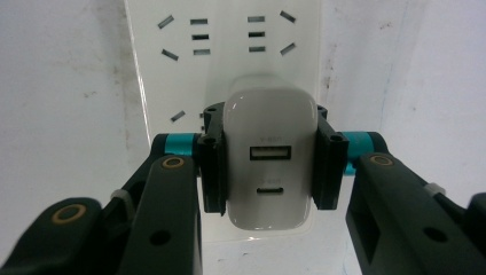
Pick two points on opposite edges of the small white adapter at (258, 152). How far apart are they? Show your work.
True size ≈ 2.5 cm
Opposite edges: (227, 152), (313, 152)
Size in pixels = 313 - 227 = 86 px
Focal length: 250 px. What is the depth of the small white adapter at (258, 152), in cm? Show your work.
Distance from the camera = focal length × true size / size in pixels = 250 × 2.5 / 86 = 7.3 cm
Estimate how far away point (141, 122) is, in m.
0.150
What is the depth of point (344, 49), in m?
0.147
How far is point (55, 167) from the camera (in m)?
0.154
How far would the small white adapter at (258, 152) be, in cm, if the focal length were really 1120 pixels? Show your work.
Distance from the camera = focal length × true size / size in pixels = 1120 × 2.5 / 86 = 32.6 cm
